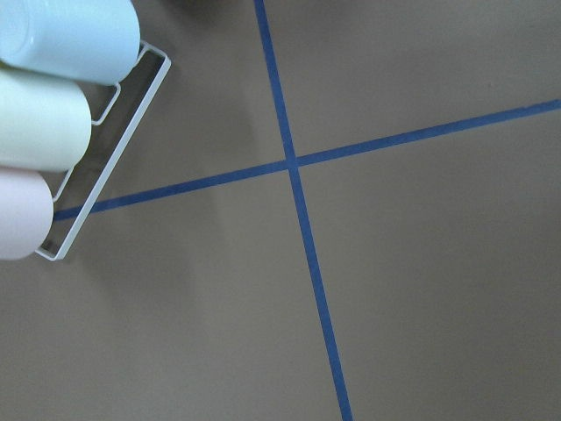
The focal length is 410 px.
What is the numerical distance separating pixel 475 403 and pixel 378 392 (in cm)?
9.4

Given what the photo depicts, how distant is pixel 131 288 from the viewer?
412 mm

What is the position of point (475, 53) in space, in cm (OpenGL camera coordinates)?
(19.4, 15.9, -40.6)

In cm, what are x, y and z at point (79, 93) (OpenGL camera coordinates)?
(-16.0, 9.5, -32.3)

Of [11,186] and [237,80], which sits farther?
[237,80]

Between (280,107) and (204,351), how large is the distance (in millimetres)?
256

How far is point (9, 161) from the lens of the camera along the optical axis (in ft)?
0.965

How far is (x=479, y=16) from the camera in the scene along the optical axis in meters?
0.407

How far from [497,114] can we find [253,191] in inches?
9.98

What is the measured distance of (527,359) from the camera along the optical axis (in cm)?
39.2

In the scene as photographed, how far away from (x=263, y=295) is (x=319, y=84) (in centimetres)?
21.9

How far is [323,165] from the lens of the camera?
1.341ft

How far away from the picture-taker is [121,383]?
408 millimetres

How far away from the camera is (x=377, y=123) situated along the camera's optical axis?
0.408 meters

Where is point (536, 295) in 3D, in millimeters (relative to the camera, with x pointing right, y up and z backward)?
(248, -80, -394)

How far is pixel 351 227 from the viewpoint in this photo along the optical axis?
0.405 m

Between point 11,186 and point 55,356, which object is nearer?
point 11,186

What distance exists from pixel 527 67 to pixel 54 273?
1.700 feet

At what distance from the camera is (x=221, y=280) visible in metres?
0.408

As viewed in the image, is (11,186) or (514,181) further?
(514,181)

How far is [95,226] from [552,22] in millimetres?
503
